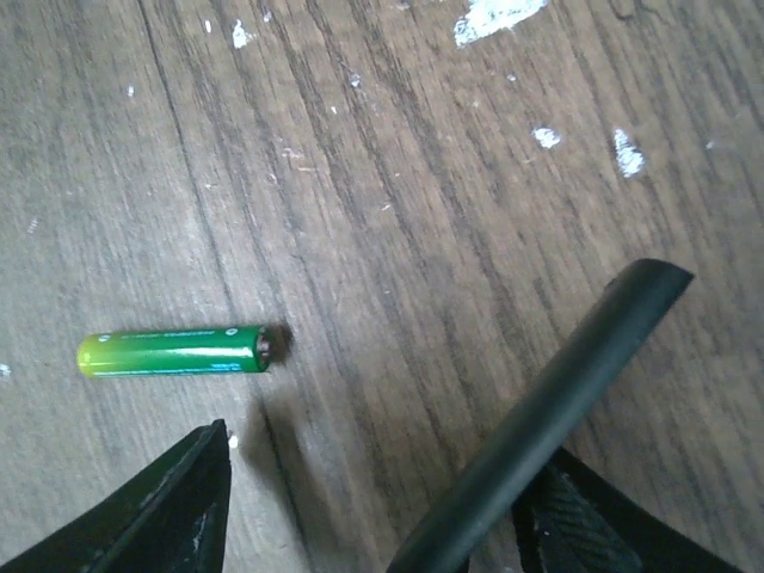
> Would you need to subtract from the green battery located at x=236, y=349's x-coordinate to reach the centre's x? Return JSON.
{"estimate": "no"}
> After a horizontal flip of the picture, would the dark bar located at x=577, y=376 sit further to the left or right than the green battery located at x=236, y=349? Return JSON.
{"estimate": "left"}
